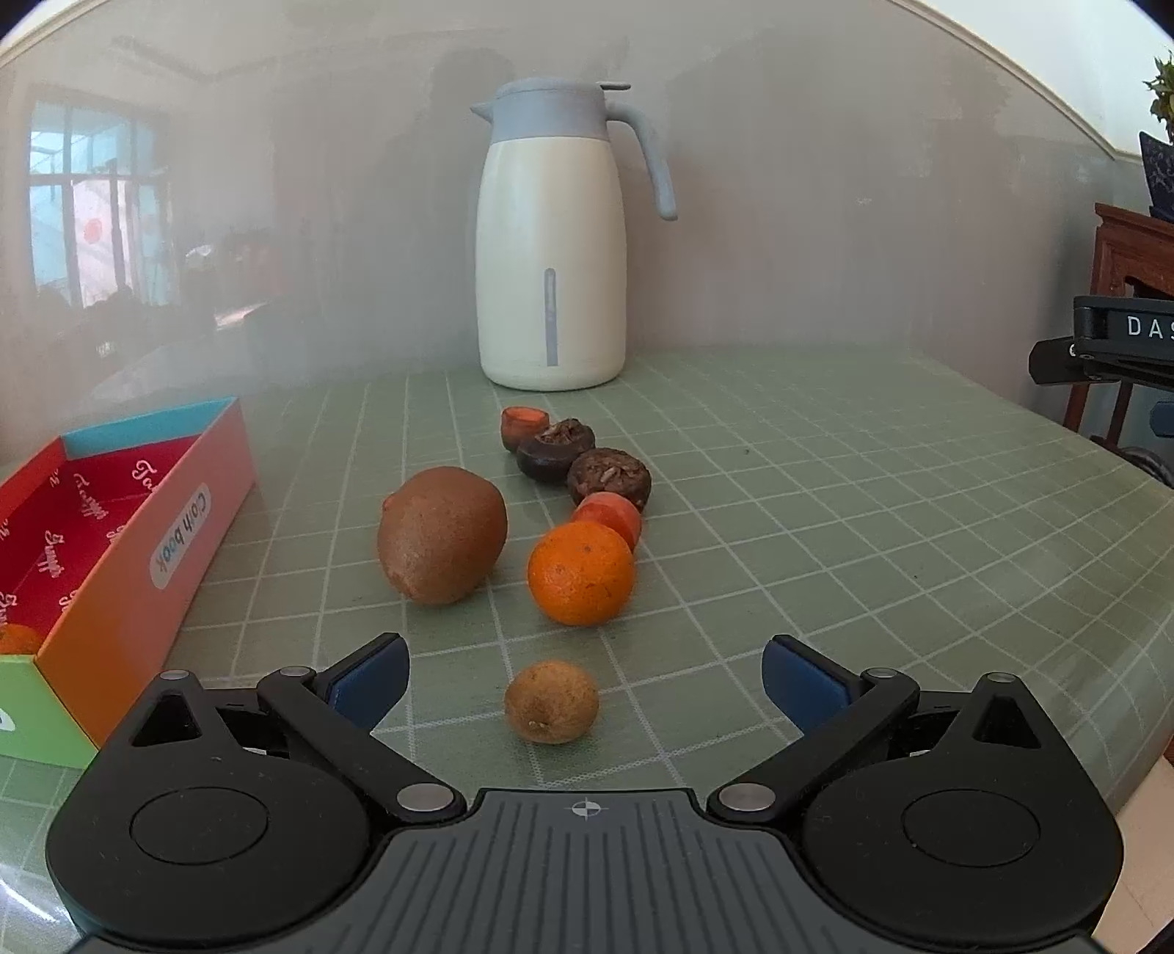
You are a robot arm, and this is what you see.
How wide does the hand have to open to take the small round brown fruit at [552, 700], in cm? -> 2.7 cm
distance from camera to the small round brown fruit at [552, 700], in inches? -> 5.8 in
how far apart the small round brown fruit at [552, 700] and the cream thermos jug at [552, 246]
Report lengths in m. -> 0.341 m
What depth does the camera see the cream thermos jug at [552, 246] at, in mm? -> 378 mm
